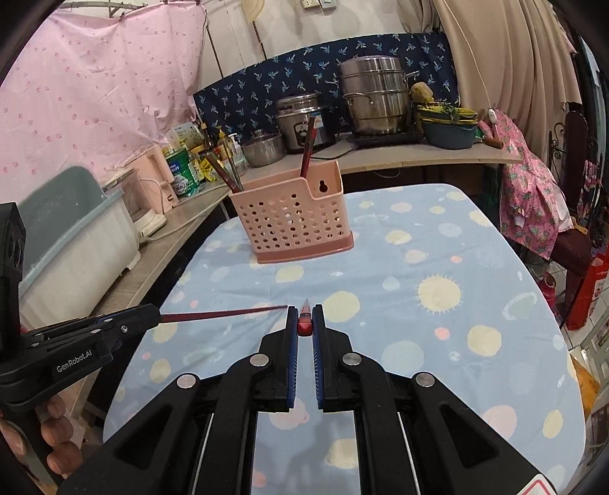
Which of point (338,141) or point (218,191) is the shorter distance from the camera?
point (218,191)
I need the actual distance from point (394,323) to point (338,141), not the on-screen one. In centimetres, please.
97.7 cm
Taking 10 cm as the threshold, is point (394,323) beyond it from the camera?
yep
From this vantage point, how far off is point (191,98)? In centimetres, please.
103.4 cm
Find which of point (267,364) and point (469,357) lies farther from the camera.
point (469,357)
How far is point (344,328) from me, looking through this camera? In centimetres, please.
28.7 cm
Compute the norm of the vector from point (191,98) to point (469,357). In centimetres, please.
158.0 cm
